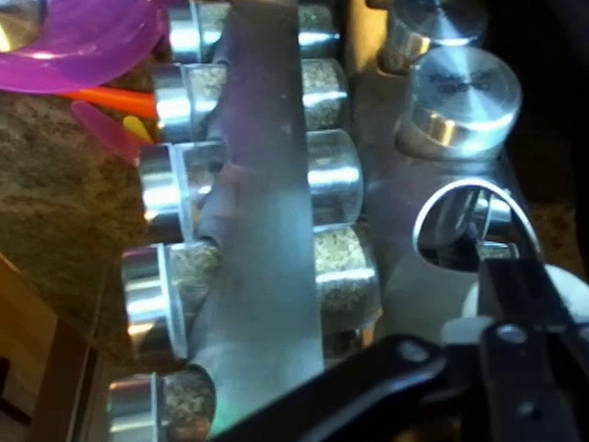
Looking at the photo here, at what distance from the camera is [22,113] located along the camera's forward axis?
0.498 meters

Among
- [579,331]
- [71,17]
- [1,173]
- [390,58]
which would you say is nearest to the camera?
[579,331]

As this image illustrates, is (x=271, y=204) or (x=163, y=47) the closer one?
(x=271, y=204)

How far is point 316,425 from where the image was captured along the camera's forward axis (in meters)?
0.101

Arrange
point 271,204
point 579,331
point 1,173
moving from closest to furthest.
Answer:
point 579,331
point 271,204
point 1,173

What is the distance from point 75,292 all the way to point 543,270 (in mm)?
542

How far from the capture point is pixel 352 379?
0.367ft

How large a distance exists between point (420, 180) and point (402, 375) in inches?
5.69

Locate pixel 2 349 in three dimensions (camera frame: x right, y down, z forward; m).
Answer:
(-0.868, 0.388, 2.229)

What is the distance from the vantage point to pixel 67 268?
613mm

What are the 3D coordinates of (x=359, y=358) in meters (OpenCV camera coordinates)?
(0.011, 0.023, 0.119)

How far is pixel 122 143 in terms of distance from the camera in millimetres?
510

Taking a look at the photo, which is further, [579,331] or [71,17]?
[71,17]

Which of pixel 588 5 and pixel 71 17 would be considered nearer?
pixel 588 5

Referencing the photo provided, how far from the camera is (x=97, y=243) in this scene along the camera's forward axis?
1.941 ft

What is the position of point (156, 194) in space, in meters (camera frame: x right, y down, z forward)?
(-0.049, -0.009, 0.264)

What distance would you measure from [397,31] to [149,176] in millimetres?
115

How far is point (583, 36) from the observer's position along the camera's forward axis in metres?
0.270

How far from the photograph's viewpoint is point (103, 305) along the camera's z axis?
650mm

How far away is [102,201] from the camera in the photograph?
1.830 feet

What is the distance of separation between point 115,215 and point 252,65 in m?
0.287

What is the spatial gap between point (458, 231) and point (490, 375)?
0.440 ft

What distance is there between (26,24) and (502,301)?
282 millimetres
